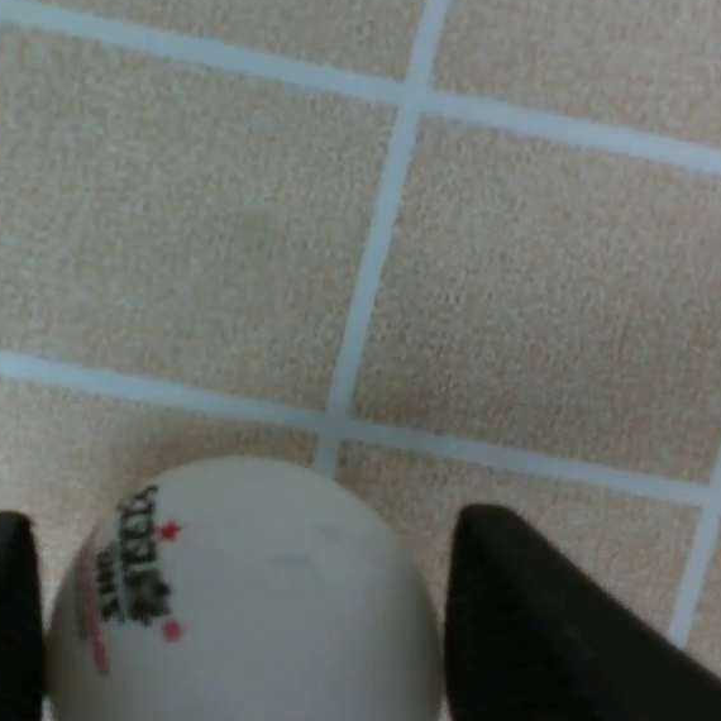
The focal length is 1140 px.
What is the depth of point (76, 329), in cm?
13.1
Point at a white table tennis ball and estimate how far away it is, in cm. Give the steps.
Position in the image: (242, 619)
Edge pixels: (58, 594), (428, 594)
Span in pixels = 428 − 58 = 370 px
Physical span ≈ 3.6 cm
Distance from the camera = focal length × physical span ÷ span in pixels = 1140 × 3.6 ÷ 370 = 11.1 cm
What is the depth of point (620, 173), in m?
0.13
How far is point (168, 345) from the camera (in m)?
0.13
